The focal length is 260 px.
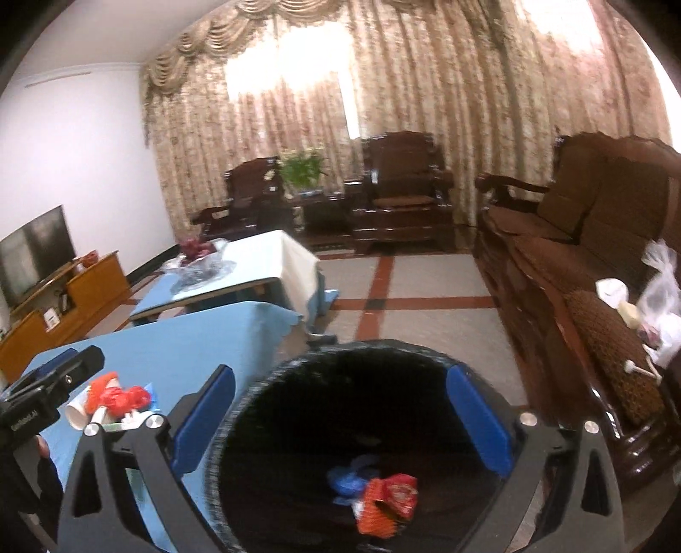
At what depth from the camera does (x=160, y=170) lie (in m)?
3.08

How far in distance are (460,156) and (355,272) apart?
1626 mm

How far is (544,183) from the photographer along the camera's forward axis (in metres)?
1.68

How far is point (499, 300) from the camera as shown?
108.8 centimetres

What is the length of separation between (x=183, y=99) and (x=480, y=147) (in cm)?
374.1

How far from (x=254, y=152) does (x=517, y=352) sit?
303.2 cm

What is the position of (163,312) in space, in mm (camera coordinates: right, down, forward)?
(-567, 108, 694)

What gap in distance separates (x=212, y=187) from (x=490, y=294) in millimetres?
3313

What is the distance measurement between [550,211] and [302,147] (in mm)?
2351

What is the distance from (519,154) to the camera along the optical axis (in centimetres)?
196.3

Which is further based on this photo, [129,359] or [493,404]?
[129,359]

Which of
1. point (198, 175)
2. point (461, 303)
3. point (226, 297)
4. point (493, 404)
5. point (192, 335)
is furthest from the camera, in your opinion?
point (198, 175)

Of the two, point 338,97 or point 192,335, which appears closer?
point 192,335

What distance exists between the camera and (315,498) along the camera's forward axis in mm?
292

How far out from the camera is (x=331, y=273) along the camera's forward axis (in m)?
1.87

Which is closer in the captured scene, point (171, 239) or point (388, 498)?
point (388, 498)

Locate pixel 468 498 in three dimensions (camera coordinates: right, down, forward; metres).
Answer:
(0.163, 0.276, 0.209)

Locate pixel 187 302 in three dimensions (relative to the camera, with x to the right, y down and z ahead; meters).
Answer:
(-0.458, 0.072, 0.685)

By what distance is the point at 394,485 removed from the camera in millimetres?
302

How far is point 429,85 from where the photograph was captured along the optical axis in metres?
1.95

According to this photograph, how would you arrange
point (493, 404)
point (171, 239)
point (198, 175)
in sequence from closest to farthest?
1. point (493, 404)
2. point (198, 175)
3. point (171, 239)

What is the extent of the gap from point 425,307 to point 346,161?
6.069 ft

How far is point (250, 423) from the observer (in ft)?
0.89
